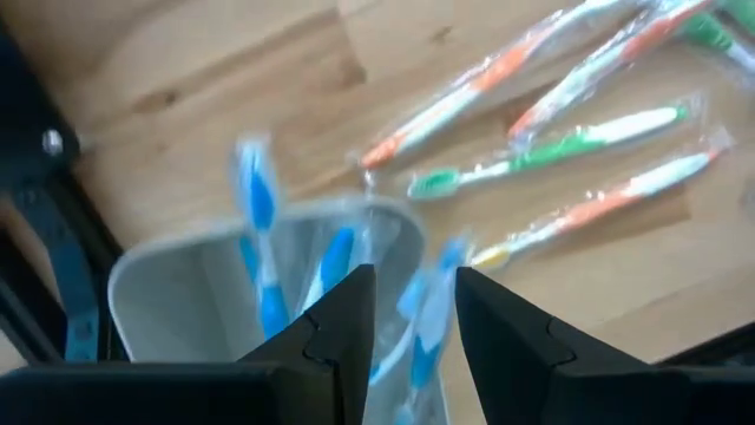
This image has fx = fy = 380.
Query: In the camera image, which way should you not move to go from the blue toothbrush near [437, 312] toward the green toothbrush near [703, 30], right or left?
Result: Left
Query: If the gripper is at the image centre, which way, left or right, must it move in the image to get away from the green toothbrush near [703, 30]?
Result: Left
